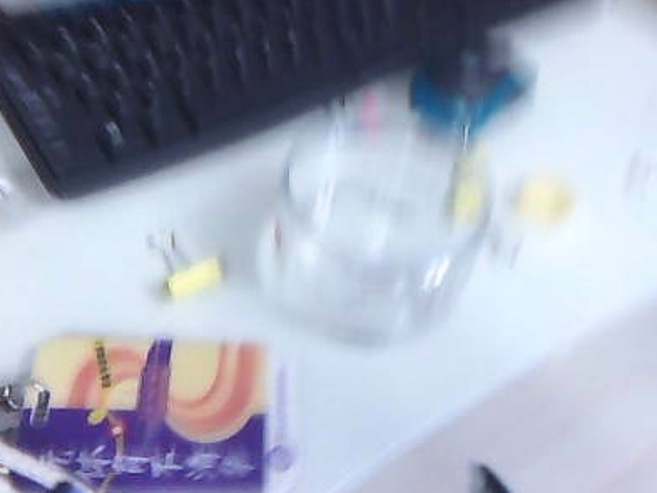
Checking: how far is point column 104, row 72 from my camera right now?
43.0 cm
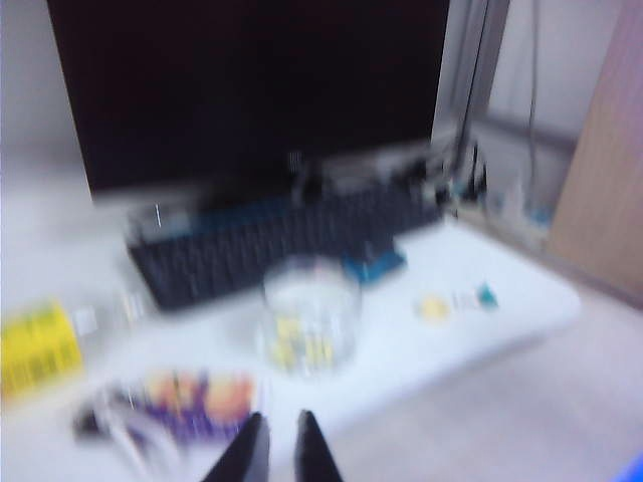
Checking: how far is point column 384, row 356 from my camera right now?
46.8 cm
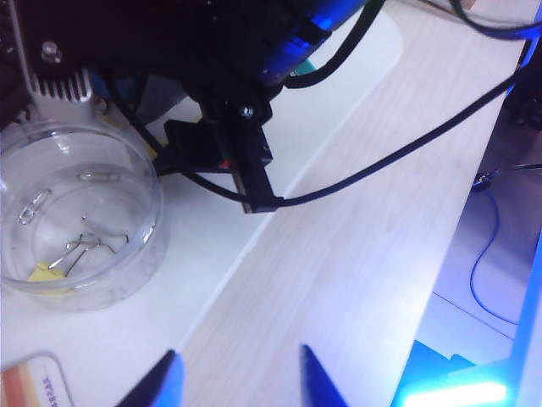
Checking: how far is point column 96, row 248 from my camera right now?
25.5 cm
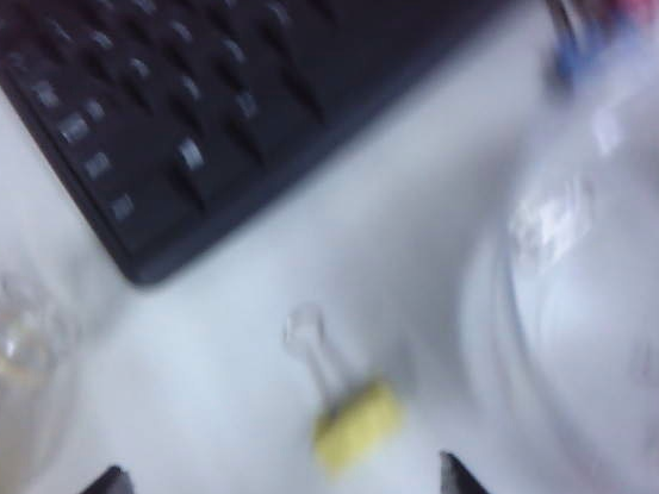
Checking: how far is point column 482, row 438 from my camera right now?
15.0 cm
